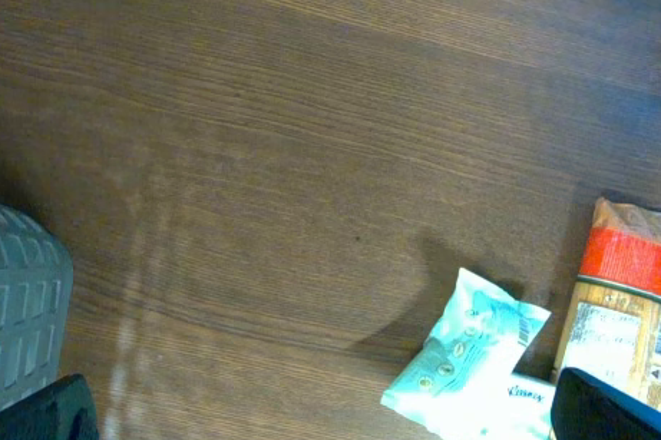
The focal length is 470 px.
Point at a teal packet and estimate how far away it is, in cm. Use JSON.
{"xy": [448, 390], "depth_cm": 33.6}
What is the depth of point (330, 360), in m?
0.372
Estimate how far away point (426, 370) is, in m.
0.345
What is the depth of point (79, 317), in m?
0.363
